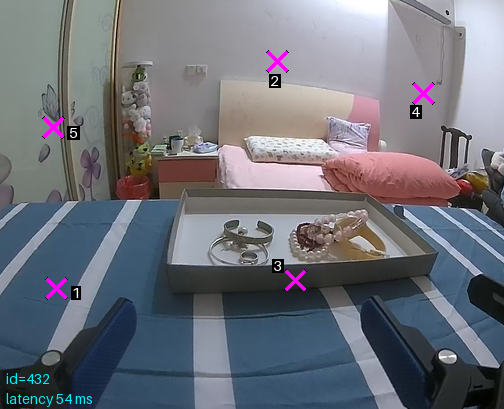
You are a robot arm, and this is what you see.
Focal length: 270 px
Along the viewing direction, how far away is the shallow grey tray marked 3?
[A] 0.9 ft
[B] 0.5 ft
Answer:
A
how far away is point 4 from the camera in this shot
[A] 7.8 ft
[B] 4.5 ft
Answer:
A
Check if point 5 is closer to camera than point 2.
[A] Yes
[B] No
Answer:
A
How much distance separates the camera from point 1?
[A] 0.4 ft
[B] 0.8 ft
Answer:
B
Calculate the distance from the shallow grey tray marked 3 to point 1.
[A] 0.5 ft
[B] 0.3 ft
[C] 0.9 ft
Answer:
C
